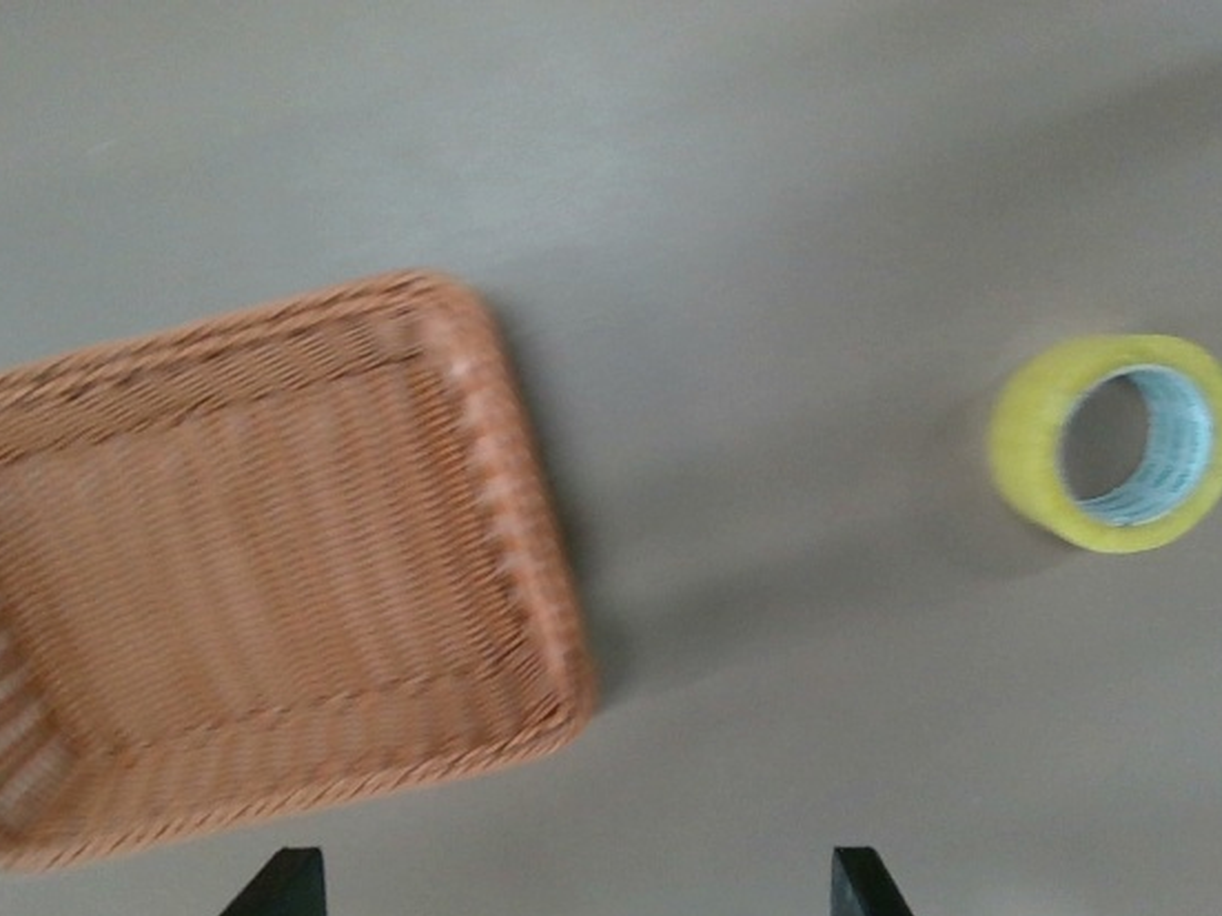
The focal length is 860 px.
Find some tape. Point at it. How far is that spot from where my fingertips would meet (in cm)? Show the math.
Where the fingertips would meet: at (580, 866), depth ≈ 16.4 cm
Tape: at (1187, 466), depth ≈ 43.6 cm
Forward = object depth - fingertip depth = 43.6 - 16.4 = 27.2 cm
Right of the fingertips ≈ 29.3 cm
Down from the fingertips ≈ -10.1 cm
Distance = sqrt(forward^2 + right^2 + down^2) = sqrt(27.2^2 + 29.3^2 + (-10.1)^2) = 41.2 cm
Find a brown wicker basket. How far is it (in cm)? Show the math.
Position in the image: (245, 575)
Edge pixels: (160, 333), (280, 813)
Apparent size = sqrt((280 - 160)^2 + (813 - 333)^2) = 495 px
True size ≈ 24.3 cm
Depth = focal length * true size / apparent size = 860 * 24.3 / 495 = 42.2 cm
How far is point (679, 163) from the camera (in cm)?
42.9
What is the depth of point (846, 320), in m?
0.450
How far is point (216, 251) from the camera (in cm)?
43.5
